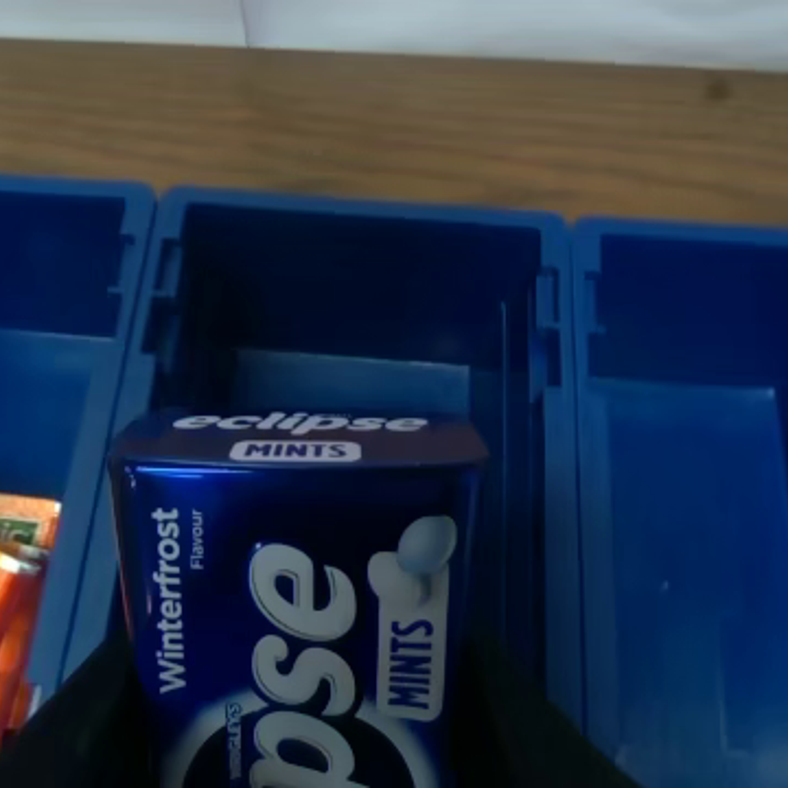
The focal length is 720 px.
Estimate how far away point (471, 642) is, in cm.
7.5
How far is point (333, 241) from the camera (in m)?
0.184
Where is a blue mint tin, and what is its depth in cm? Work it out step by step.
Position in the image: (300, 603)
Edge pixels: (125, 599), (462, 599)
Size in the image = 462 - 125 = 337 px
Real size: about 3.2 cm
Depth = focal length * real size / size in the image = 720 * 3.2 / 337 = 6.8 cm
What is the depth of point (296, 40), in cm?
29.1
